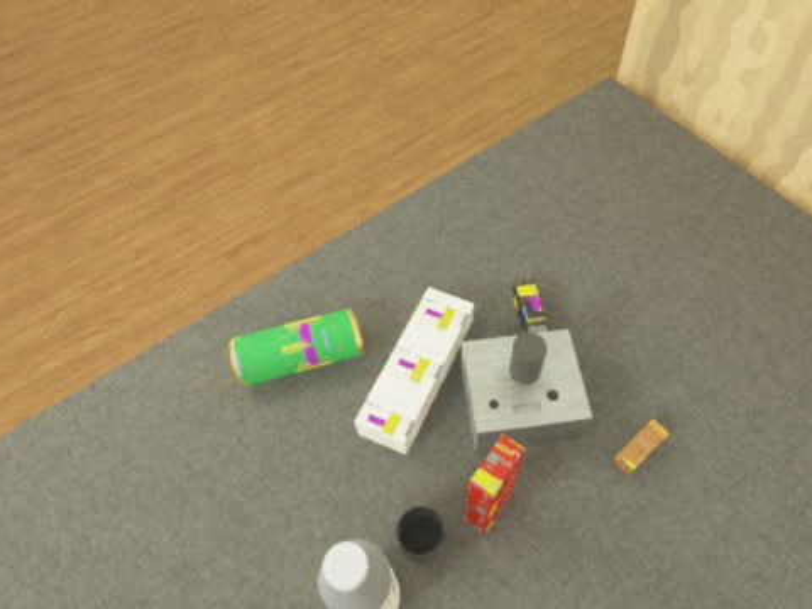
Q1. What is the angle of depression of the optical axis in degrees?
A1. 58 degrees

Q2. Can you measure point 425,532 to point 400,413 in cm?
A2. 12 cm

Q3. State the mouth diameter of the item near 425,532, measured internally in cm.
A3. 4 cm

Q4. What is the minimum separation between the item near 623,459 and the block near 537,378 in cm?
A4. 4 cm

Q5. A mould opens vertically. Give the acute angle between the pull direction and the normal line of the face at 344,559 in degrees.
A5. 0 degrees

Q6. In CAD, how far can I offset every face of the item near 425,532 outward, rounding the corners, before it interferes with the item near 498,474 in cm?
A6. 2 cm

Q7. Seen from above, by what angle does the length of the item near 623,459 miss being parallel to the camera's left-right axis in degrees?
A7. 39 degrees

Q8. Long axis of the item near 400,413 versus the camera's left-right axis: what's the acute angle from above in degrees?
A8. 64 degrees

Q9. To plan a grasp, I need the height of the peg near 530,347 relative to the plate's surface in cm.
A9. 5 cm

